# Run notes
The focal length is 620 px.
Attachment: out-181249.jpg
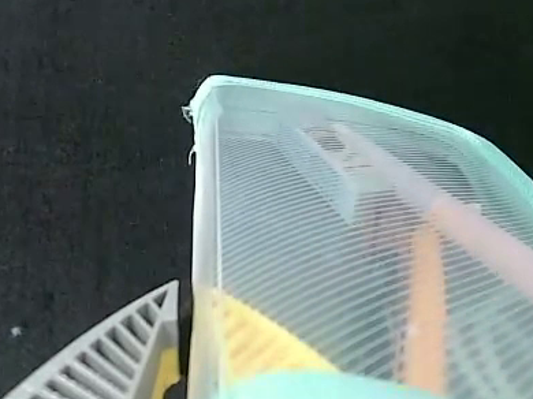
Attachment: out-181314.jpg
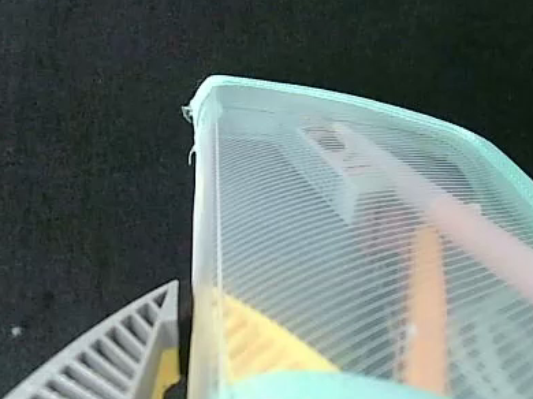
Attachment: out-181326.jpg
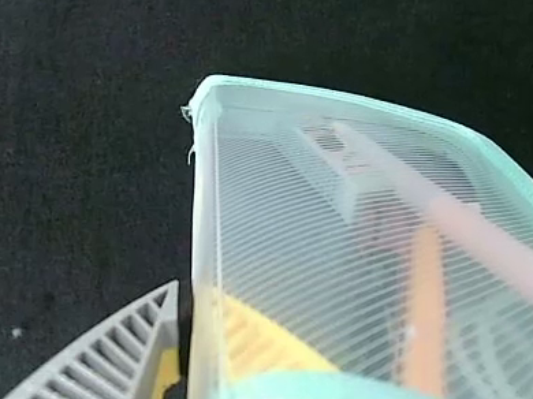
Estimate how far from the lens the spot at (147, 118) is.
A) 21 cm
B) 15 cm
A
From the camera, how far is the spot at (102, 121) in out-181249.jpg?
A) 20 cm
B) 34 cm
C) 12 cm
A
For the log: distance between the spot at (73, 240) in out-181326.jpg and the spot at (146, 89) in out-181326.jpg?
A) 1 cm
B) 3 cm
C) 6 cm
C
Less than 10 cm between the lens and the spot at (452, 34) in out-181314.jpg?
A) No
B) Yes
A
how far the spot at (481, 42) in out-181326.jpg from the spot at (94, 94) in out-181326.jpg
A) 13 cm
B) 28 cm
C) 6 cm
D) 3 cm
A
